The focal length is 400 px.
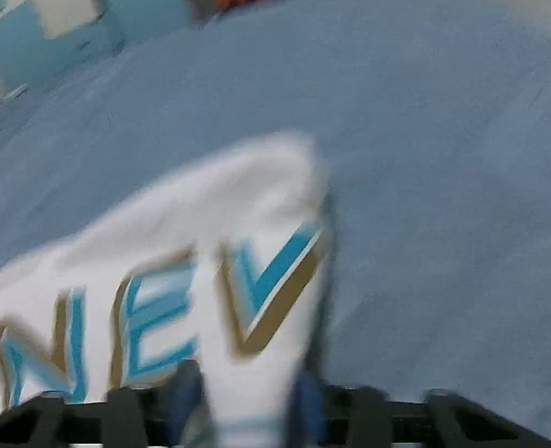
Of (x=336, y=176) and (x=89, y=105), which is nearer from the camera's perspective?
(x=336, y=176)

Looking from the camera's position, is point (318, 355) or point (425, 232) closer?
point (318, 355)

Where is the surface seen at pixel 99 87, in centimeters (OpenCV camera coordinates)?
(-35.1, -28.8, 75.5)

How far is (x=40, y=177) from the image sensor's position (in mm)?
468

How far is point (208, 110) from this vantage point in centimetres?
43.6

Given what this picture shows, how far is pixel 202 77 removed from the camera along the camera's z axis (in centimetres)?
55.4

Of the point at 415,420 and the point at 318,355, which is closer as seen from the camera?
the point at 415,420

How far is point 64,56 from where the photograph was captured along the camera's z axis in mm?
1758

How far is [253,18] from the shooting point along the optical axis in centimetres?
83.0

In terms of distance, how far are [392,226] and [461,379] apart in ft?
0.32

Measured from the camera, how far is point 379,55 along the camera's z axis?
0.44 metres

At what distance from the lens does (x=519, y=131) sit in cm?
25.4

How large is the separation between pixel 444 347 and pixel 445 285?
1.32 inches

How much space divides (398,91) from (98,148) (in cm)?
34.8

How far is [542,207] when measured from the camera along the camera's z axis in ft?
0.63

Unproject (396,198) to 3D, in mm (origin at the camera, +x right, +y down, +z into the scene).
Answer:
(71, -16, 234)

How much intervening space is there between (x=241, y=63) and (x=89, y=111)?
0.29 meters

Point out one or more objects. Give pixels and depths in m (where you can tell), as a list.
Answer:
- shirt [160,301]
- blue bedspread [492,181]: 0.222 m
